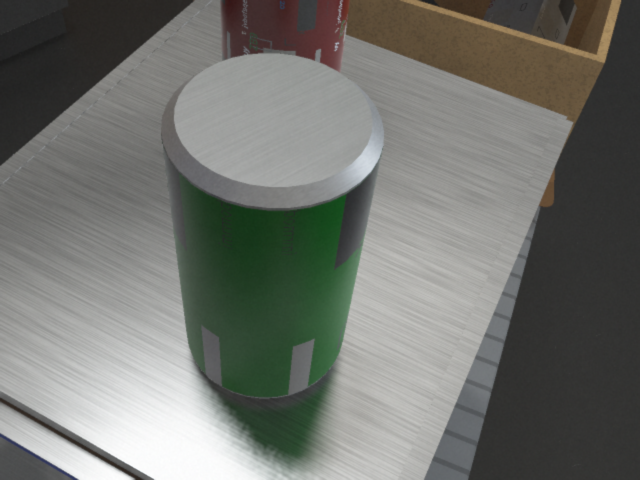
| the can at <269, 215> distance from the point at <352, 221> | 3.0 cm |
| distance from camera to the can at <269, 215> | 19.1 cm |
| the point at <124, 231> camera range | 32.9 cm |
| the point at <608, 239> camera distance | 203.7 cm |
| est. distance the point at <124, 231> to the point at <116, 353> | 6.5 cm |
